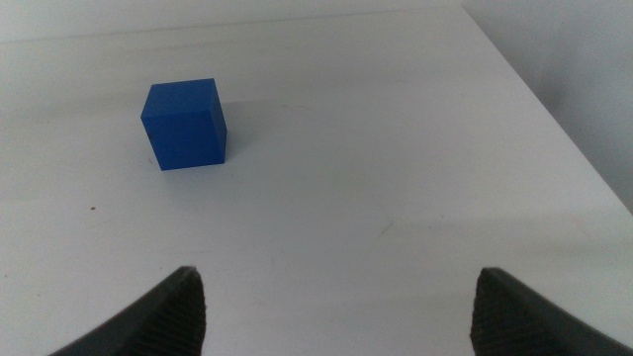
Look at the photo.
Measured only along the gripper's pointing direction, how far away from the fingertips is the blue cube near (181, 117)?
23.0 centimeters
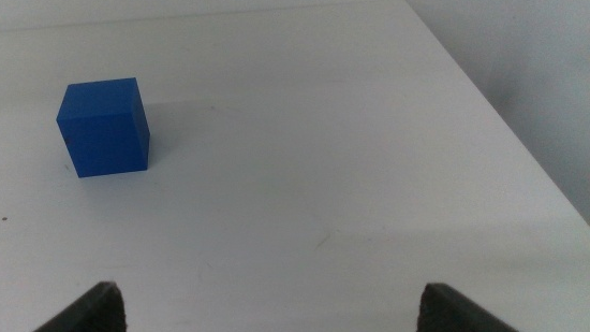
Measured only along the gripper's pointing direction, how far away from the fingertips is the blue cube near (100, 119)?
23.2 centimeters
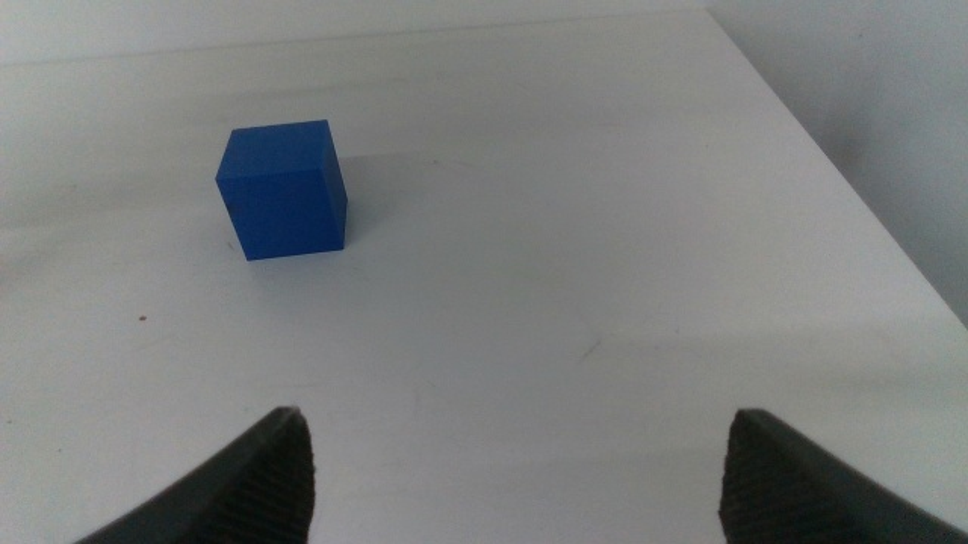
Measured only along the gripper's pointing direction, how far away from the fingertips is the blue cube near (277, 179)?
23.2 centimeters
